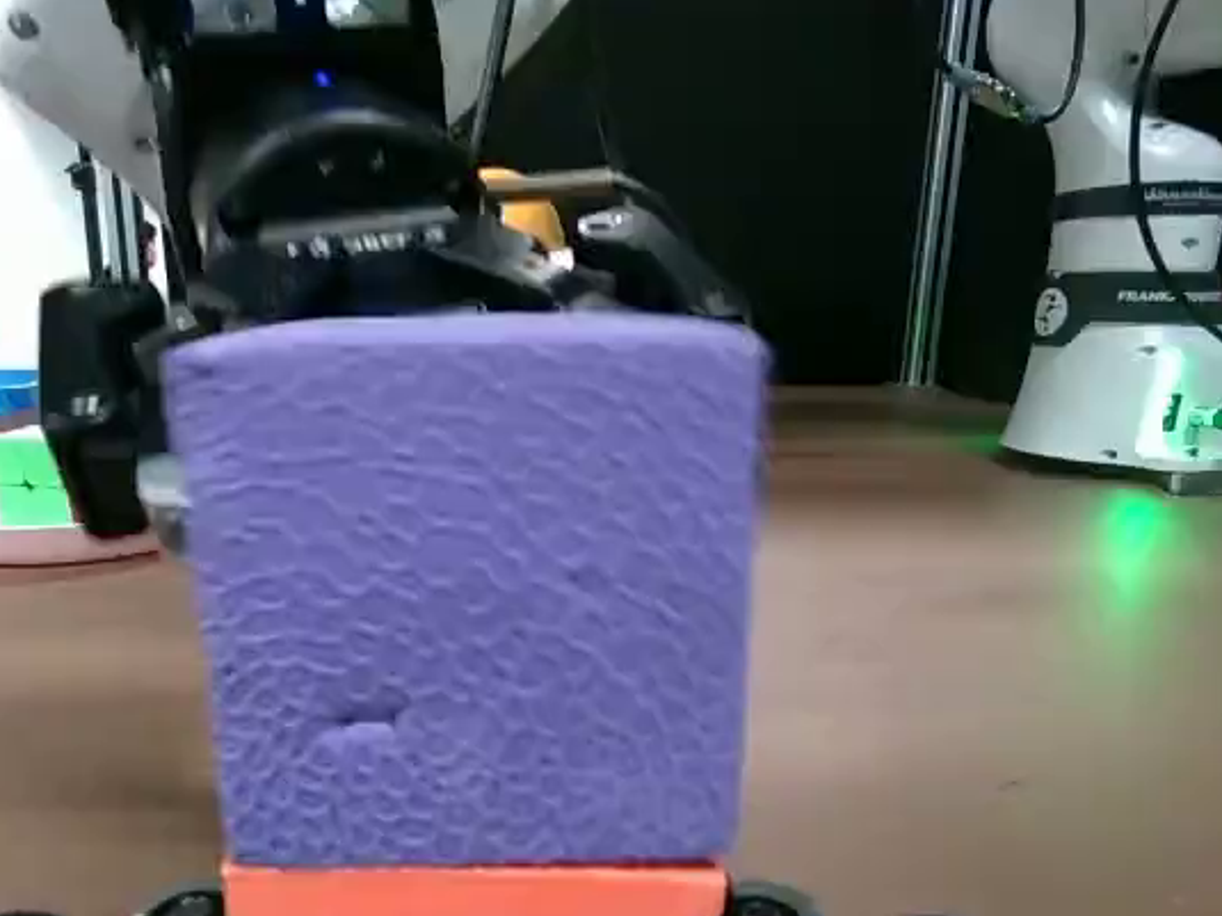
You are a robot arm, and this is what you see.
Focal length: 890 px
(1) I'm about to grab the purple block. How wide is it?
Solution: 6 centimetres
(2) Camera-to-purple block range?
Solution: 9 centimetres
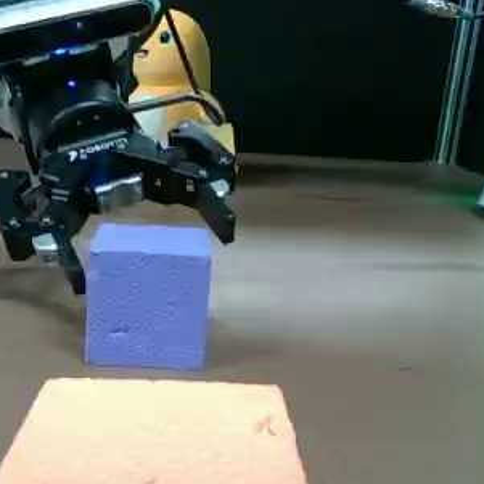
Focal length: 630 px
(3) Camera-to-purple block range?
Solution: 30 centimetres
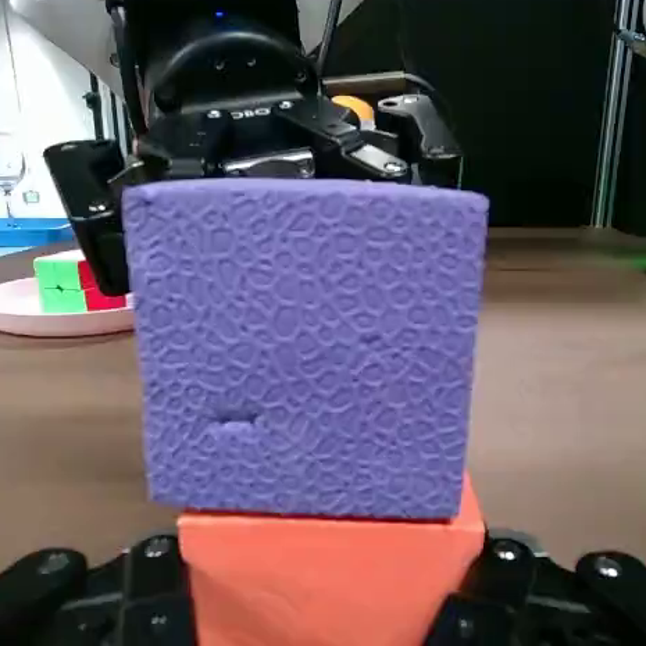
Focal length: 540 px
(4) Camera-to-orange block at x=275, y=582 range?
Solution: 10 centimetres
